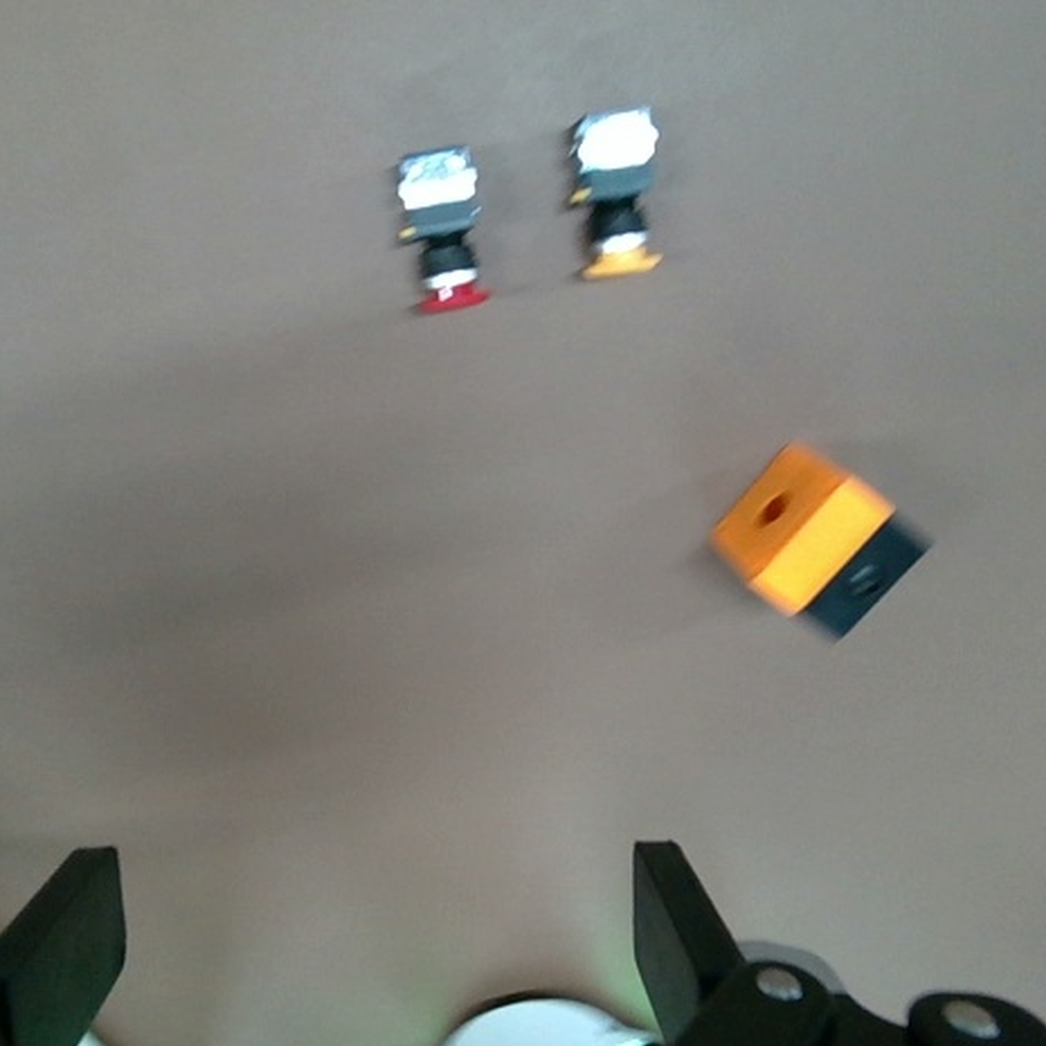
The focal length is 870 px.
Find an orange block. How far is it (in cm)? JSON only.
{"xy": [806, 516], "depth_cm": 45.3}
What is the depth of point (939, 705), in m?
0.578
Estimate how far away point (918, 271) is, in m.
0.473
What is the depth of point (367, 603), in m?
0.541
